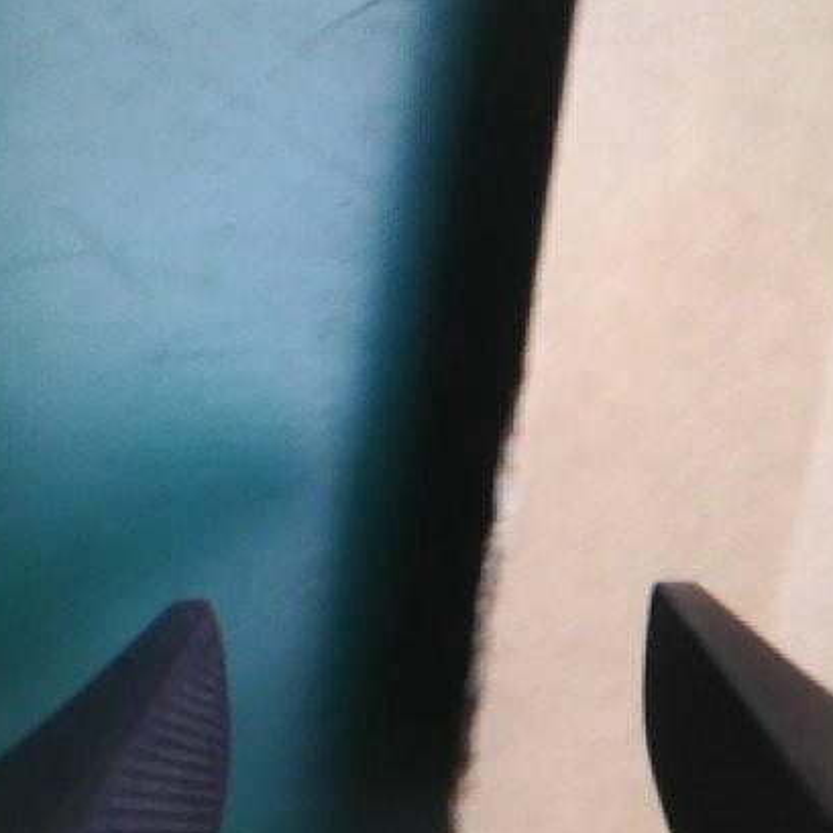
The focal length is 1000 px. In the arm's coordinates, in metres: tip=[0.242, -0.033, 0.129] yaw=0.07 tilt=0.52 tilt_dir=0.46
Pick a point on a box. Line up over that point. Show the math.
Box: pixel (738, 330)
Going straight down, the gripper lands at: (266, 538)
Error right in the picture ≈ 0.100 m
Error up in the picture ≈ 0.029 m
Picture right, in the arm's axes = (cos(yaw), sin(yaw)) = (cos(0.07), sin(0.07)) = (0.998, 0.070)
Picture up, in the arm's axes = (-sin(yaw), cos(yaw)) = (-0.070, 0.998)
Move = error right × picture right + error up × picture up = 0.100 × (0.998, 0.070) + 0.029 × (-0.070, 0.998) = (0.098, 0.036) m
Goal = tip + move = (0.242, -0.033) + (0.098, 0.036) = (0.340, 0.003) m
Length of the move = √(0.098² + 0.036²) = 0.104 m
Lined up before moving (within 0.02 m)? 0.104 ≥ 0.02, so no
